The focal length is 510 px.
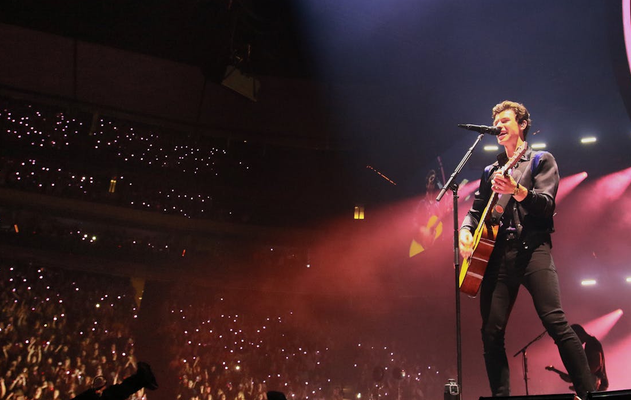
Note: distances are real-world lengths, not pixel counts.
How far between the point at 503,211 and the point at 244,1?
4170 mm

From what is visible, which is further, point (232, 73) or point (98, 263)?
point (98, 263)

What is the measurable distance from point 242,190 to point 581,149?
19.3ft

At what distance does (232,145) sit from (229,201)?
107cm

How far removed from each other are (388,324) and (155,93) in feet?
19.0

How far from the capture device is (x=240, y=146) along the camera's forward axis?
369 inches

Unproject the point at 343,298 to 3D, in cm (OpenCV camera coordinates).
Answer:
(51, 179, 936)

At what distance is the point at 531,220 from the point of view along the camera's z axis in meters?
2.87

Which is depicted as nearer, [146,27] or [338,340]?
[146,27]

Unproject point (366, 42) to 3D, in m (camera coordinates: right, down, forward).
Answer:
(0.67, -2.09, 6.68)

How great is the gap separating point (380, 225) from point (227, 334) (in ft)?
11.0

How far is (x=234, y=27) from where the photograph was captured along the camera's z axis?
611 cm

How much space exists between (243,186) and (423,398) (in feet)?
16.2

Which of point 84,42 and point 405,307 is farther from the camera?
point 405,307

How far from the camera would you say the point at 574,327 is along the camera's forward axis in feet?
19.7

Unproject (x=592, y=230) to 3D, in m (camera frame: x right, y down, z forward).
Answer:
(4.85, 0.54, 8.83)

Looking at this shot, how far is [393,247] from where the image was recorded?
953 centimetres

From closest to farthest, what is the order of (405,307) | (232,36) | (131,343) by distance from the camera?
(232,36) < (131,343) < (405,307)

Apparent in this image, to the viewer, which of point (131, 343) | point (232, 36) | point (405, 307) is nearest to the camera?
point (232, 36)

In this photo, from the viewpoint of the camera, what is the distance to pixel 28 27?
700 centimetres

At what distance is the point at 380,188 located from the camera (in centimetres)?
965

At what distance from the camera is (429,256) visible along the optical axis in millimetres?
9472

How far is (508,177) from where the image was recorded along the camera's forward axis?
8.72 feet
